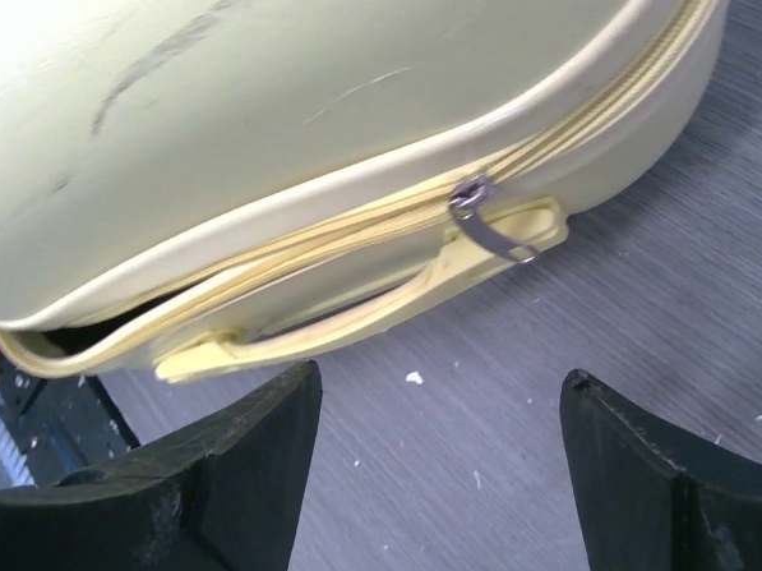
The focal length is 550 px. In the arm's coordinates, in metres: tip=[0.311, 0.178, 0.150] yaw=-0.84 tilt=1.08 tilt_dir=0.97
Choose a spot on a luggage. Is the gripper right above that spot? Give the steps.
Luggage: at (227, 178)
Going straight down, the gripper lands at: (559, 388)
Gap right in the image ~ -0.060 m
Gap up in the image ~ 0.060 m
Image right, in the arm's axes = (cos(yaw), sin(yaw)) = (cos(-0.84), sin(-0.84)) = (0.667, -0.745)
Image up, in the arm's axes = (-sin(yaw), cos(yaw)) = (0.745, 0.667)
Move = gap right * image right + gap up * image up = -0.060 * (0.667, -0.745) + 0.060 * (0.745, 0.667) = (0.005, 0.085) m
New position = tip + move = (0.311, 0.178) + (0.005, 0.085) = (0.316, 0.263) m
Distance to move = sqrt(0.005**2 + 0.085**2) = 0.085 m
Lined up (within 0.02 m)? 0.085 >= 0.02, so no
